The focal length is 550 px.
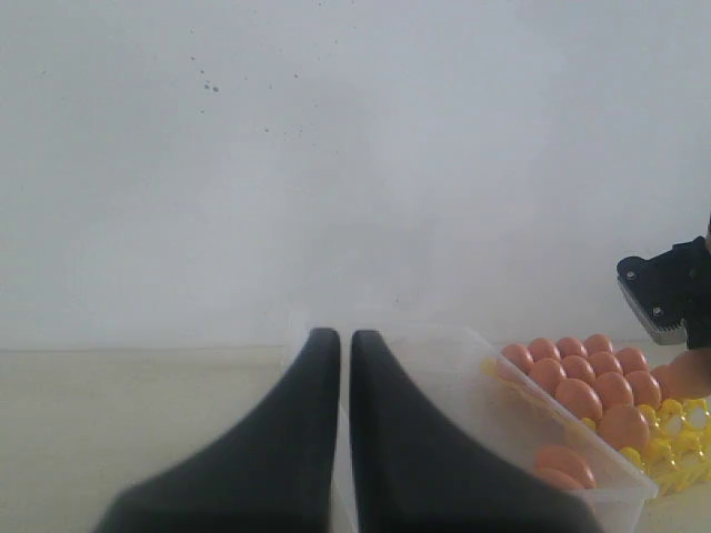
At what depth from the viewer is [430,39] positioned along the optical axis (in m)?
0.611

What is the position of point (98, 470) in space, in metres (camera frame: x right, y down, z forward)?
(-0.208, 0.186, 0.450)

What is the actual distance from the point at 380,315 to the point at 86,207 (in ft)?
1.197

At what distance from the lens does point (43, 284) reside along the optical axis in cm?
59.5

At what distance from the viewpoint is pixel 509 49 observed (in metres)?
0.637

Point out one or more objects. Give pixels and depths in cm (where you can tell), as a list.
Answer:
- box wall (522, 401)
- filled tray (672, 426): 51.7 cm

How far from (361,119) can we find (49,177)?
0.333 metres

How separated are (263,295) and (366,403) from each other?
0.585m

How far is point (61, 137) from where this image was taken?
1.823ft

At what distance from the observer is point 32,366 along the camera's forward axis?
1.930 ft

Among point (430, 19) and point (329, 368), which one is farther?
point (430, 19)

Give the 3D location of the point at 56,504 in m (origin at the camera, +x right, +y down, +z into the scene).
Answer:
(-0.220, 0.195, 0.409)

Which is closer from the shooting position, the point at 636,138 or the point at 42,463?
the point at 42,463

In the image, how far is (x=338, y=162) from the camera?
63.0 cm

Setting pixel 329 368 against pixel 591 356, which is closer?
pixel 329 368

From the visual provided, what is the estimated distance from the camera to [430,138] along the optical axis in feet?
2.123

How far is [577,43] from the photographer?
25.77 inches

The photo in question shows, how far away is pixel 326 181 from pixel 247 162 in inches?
3.61
